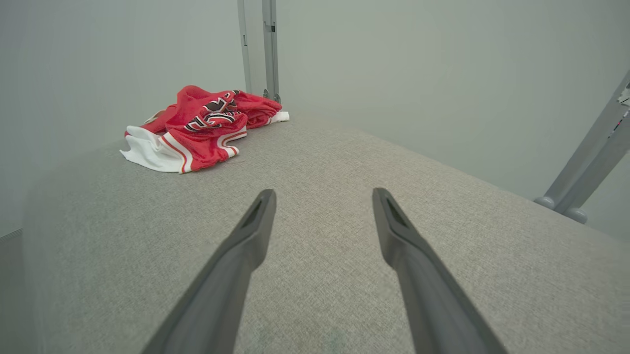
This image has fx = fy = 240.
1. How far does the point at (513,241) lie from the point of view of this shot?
The camera sees the point at (513,241) at a depth of 241 mm.
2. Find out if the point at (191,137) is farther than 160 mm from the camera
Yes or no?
Yes.
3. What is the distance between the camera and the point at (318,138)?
From the lens, the point at (318,138) is about 416 mm away.
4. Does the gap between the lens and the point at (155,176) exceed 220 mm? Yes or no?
Yes.
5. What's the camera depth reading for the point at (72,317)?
The distance between the lens and the point at (72,317) is 184 mm.
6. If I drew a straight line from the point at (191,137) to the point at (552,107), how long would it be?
The direct distance between the point at (191,137) and the point at (552,107) works out to 678 mm.
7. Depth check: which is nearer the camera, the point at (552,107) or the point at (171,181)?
Between the point at (552,107) and the point at (171,181), the one more in the foreground is the point at (171,181).
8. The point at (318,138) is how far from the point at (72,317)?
Measured in 3D, the distance from the point at (72,317) to the point at (318,138) is 356 mm.
